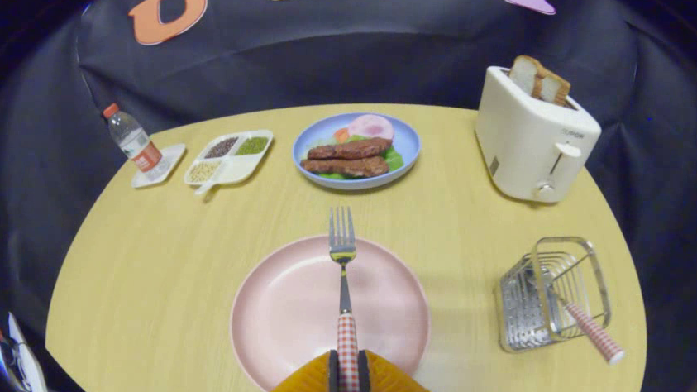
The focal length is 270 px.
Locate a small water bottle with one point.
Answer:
[133,141]

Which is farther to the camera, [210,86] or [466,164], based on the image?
[210,86]

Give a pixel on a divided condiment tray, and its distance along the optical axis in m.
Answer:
[230,157], 0.453 m

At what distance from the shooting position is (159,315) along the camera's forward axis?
249 millimetres

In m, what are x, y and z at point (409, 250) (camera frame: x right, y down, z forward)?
(0.072, 0.073, 0.301)

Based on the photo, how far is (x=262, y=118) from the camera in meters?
0.601

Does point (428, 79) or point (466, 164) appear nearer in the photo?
point (466, 164)

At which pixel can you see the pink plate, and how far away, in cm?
[286, 309], 24.8 cm

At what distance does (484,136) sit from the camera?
410 millimetres

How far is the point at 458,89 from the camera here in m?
0.610

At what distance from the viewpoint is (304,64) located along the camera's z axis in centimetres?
59.8

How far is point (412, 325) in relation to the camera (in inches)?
8.75

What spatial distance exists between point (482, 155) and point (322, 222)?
321 millimetres

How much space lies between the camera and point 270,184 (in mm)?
416

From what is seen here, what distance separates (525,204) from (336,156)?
302 mm

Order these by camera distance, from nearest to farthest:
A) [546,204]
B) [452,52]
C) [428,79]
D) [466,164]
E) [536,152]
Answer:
[536,152] → [546,204] → [466,164] → [452,52] → [428,79]

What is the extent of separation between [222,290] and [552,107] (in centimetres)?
48.5

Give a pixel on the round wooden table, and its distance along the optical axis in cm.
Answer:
(154, 267), 30.9 cm

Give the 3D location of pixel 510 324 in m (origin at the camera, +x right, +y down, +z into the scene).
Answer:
(0.162, 0.138, 0.197)

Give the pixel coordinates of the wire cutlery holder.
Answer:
[551,292]

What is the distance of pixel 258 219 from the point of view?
0.360 meters

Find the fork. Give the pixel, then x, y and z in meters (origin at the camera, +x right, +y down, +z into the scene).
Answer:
(343, 256), at (-0.004, 0.051, 0.193)

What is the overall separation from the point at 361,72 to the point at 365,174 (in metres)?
0.410
